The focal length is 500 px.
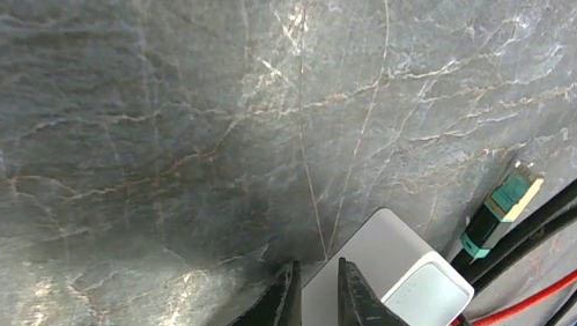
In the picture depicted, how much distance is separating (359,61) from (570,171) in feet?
0.577

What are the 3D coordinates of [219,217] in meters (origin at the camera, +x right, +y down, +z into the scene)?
(-0.016, 0.013, 0.119)

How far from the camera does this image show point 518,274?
0.304m

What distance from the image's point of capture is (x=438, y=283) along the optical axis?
0.549 feet

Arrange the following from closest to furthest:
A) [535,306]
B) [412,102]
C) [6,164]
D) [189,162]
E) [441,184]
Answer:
[6,164]
[189,162]
[412,102]
[441,184]
[535,306]

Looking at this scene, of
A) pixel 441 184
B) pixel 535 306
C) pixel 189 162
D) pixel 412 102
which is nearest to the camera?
pixel 189 162

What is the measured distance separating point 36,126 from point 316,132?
0.196ft

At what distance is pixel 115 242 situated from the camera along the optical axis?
10.6 cm

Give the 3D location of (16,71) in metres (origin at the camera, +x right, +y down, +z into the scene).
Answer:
(-0.040, -0.013, 0.078)

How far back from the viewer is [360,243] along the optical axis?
0.154m

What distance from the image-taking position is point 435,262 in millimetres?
153

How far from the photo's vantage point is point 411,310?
0.171 m

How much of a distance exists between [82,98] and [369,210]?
0.308 ft

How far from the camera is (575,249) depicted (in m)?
0.347

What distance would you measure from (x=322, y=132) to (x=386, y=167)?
0.033m

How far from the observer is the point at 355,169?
0.138 meters

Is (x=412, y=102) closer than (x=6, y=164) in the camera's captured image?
No

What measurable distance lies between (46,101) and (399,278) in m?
0.103

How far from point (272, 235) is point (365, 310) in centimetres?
4.3

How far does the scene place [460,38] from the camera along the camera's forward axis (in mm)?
131

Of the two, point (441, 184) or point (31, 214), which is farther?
point (441, 184)

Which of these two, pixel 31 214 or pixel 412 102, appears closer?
pixel 31 214

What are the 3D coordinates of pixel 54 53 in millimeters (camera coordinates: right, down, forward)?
(-35, -16, 79)
